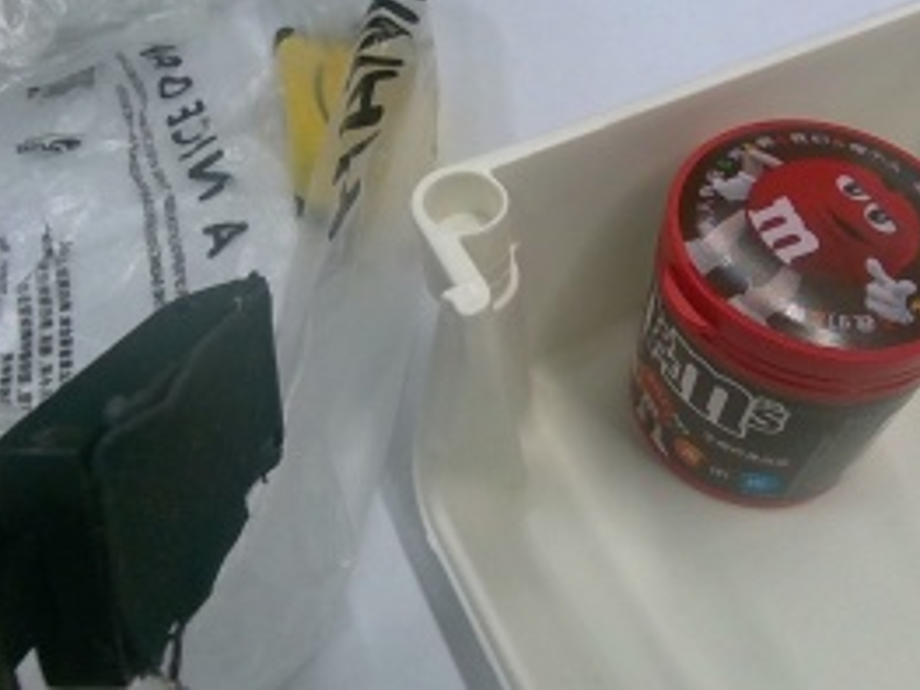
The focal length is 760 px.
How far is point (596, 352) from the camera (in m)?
0.218
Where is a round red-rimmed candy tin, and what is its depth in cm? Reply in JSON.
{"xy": [816, 246], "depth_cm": 14.8}
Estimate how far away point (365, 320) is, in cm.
17.5
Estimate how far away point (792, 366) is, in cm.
14.1
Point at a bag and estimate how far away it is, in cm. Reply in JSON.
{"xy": [117, 82], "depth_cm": 28.4}
